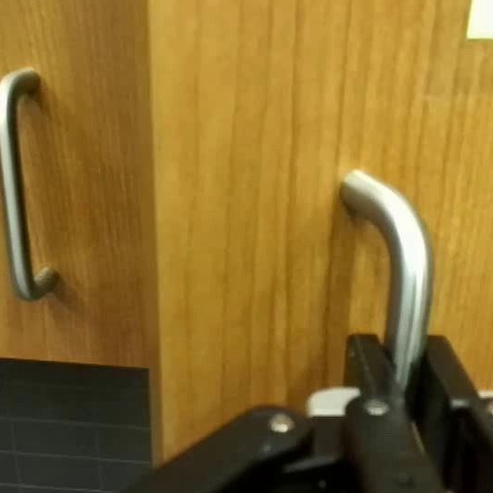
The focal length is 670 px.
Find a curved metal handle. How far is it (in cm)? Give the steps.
Position in the image: (369, 196)
Edge pixels: (371, 176), (424, 351)
Apparent size = √((424 − 371)² + (351 − 176)²) = 183 px
Actual size ≈ 4.5 cm
Depth = focal length × actual size ÷ apparent size = 670 × 4.5 ÷ 183 = 16.5 cm
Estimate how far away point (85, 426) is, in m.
0.74
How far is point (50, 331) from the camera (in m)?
0.35
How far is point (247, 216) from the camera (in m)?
0.18
